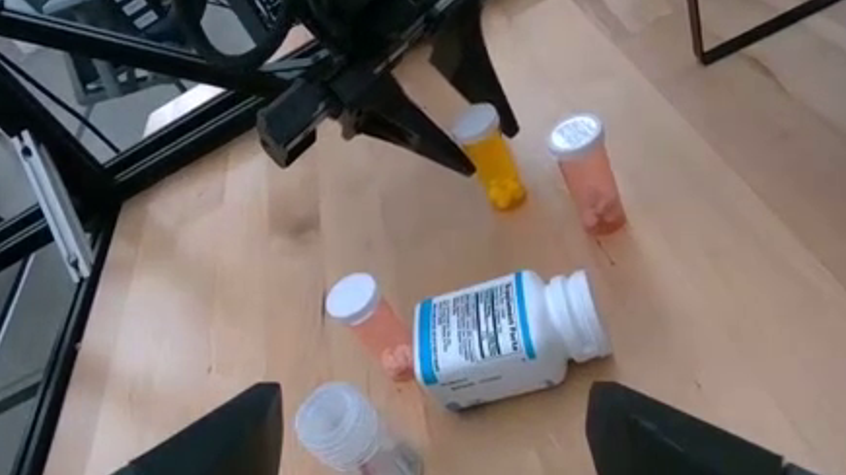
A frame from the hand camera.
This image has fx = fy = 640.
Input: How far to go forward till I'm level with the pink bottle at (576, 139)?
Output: Roughly 20.7 cm.
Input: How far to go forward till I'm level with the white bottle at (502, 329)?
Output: Roughly 15.7 cm.
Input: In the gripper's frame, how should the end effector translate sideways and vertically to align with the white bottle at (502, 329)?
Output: Right: 3.8 cm, down: 5.1 cm.
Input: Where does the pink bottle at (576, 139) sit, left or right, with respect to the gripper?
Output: Right.
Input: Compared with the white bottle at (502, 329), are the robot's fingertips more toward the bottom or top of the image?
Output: Bottom.
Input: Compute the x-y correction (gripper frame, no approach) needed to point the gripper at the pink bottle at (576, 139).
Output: Right: 7.7 cm, up: 2.4 cm.
